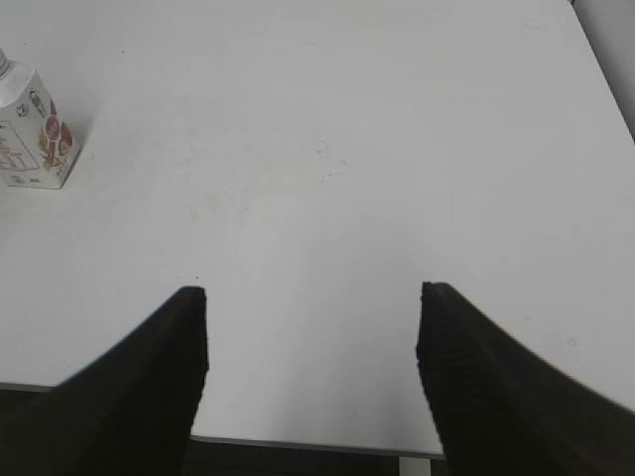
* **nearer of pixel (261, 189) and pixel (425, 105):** Pixel (261, 189).
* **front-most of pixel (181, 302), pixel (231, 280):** Pixel (181, 302).
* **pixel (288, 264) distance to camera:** 40 cm.
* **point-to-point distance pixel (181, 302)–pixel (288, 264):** 30 cm.
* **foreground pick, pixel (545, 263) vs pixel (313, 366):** Pixel (313, 366).
